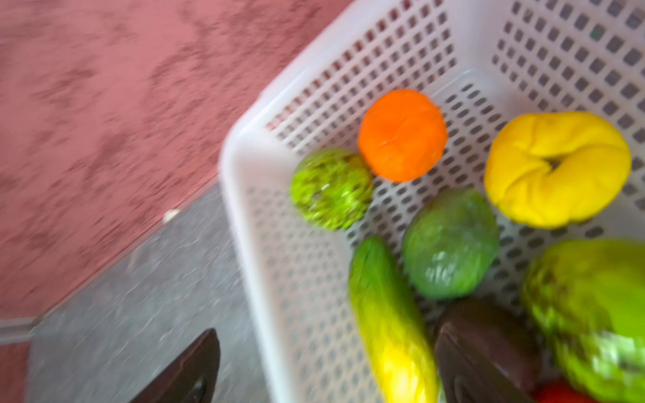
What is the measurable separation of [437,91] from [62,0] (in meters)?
0.31

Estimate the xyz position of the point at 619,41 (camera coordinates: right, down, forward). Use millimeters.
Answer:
(154, -77, 127)

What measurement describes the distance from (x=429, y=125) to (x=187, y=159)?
329mm

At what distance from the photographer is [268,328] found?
16.7 cm

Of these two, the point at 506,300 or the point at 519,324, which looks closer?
the point at 519,324

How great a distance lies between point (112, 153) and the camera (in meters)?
0.31

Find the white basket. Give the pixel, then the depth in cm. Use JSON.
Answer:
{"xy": [238, 165], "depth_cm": 22.1}

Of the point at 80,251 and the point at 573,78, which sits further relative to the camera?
the point at 80,251

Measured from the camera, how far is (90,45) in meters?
0.21

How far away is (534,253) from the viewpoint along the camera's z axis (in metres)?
0.18

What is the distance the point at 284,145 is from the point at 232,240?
171mm

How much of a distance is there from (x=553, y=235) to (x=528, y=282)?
0.06 m

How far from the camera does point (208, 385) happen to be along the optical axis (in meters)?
0.09

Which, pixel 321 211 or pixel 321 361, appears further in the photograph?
pixel 321 211

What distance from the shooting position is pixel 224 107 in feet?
1.03

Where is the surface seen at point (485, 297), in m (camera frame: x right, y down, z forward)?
(0.126, 0.070, 0.194)

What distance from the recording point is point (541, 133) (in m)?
0.14

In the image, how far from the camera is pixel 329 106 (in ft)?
0.74
